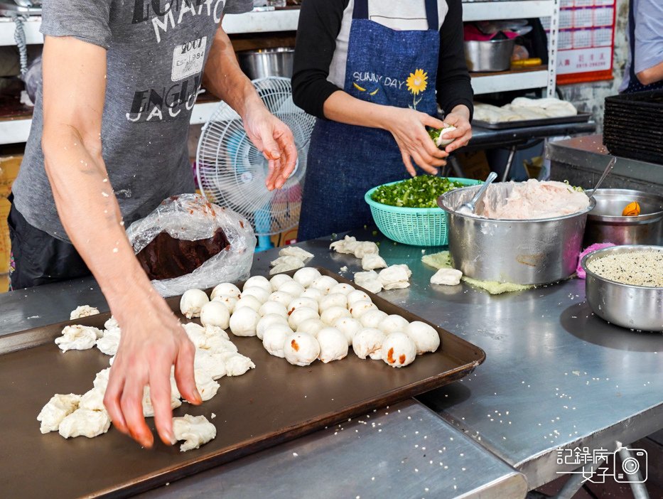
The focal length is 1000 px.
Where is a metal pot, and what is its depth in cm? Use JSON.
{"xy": [511, 244], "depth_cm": 184.0}
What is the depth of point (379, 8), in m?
2.411
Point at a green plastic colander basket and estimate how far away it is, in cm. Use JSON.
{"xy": [412, 220], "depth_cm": 208.4}
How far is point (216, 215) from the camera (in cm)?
197.4
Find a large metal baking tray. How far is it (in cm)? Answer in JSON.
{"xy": [534, 122], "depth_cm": 338.2}
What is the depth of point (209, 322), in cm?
172.1
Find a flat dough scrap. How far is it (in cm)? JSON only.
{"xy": [84, 424], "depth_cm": 144.8}
